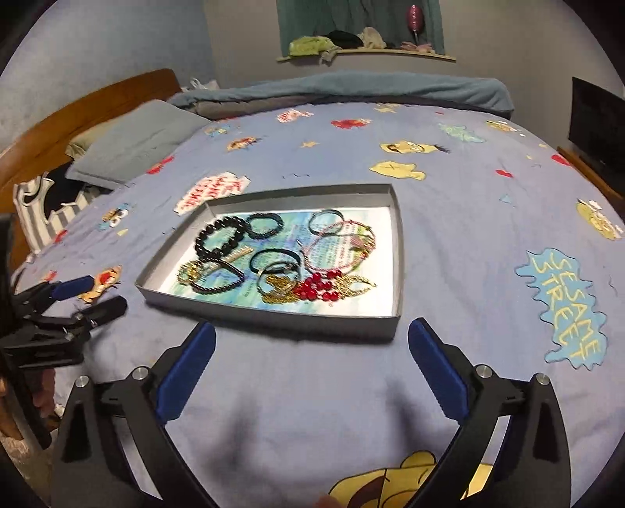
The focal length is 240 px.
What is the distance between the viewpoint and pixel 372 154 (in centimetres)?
44.7

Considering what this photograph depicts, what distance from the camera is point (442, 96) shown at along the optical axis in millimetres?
763

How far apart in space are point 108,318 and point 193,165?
1.923ft

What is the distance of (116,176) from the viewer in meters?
0.614

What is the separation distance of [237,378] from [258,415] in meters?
0.037

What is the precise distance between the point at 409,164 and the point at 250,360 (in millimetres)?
402

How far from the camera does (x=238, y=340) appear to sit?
19.8 centimetres

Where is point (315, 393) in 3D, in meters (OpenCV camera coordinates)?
(0.004, 0.099, 0.152)

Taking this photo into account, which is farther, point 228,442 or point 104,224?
point 104,224

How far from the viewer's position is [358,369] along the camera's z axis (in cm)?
16.0

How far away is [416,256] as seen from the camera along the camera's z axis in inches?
9.09

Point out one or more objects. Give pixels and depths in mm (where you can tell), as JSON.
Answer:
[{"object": "blue cartoon bedspread", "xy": [469, 234], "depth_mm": 238}, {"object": "grey tray", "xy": [399, 251], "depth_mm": 205}, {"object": "black bead bracelet", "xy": [219, 238]}]

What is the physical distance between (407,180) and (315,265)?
0.221 metres

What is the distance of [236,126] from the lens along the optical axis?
33.12 inches

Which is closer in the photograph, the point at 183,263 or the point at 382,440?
the point at 382,440

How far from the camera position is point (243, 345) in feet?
0.635

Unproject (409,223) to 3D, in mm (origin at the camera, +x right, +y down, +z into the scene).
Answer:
(120, -39, 270)

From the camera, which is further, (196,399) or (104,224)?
(104,224)
